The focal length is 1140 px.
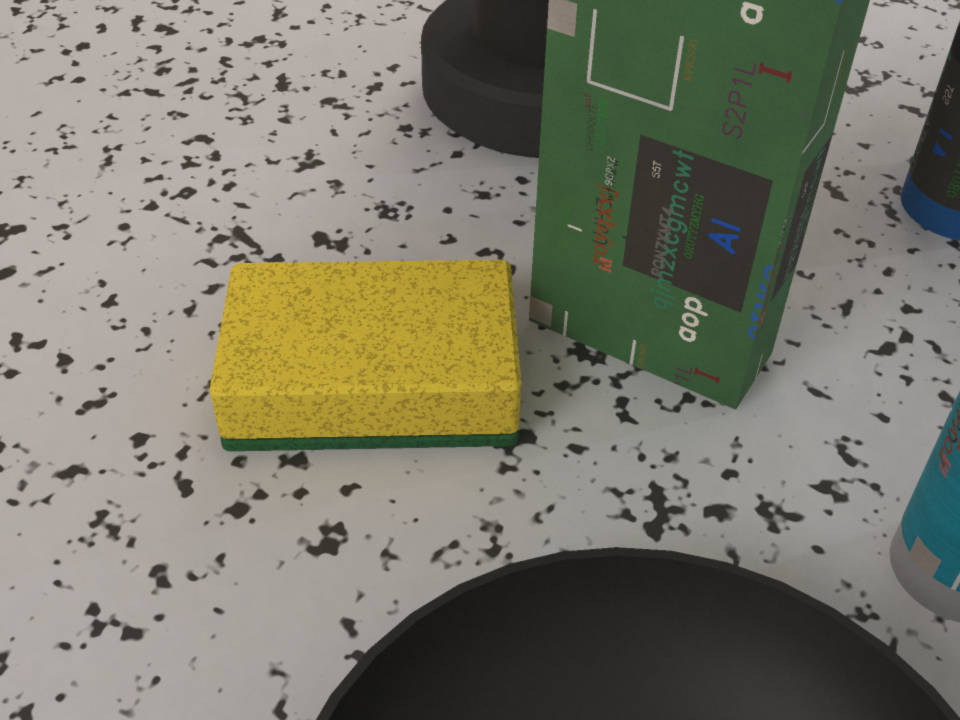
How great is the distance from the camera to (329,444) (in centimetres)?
41.2

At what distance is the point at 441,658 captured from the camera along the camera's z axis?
0.322 m

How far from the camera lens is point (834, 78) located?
34.7 centimetres

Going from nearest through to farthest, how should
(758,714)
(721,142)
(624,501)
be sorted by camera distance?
(758,714) → (721,142) → (624,501)

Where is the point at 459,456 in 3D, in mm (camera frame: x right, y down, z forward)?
(-7, 35, 414)

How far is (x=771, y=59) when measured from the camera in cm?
33.6

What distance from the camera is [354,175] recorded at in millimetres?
534

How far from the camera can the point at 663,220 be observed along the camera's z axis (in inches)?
15.53

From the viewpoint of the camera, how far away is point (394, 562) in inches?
15.00

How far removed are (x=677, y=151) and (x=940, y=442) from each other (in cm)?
12.3

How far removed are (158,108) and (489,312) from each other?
0.248 metres

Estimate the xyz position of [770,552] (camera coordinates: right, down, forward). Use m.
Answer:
(0.098, 0.065, 0.386)

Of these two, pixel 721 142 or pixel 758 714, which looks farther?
pixel 721 142

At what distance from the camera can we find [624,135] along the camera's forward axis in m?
0.382

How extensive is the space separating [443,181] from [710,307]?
17.2cm

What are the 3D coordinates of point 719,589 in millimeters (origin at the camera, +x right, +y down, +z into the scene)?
(69, 67, 331)

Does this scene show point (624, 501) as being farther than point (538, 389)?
No

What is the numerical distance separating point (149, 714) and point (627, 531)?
16.5cm

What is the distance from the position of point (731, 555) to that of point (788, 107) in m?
0.148

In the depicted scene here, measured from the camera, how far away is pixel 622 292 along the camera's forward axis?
42.6cm

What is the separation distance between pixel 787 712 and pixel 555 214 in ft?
0.626

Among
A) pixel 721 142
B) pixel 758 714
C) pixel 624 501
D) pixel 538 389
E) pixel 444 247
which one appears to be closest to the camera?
pixel 758 714

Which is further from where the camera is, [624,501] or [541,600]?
[624,501]
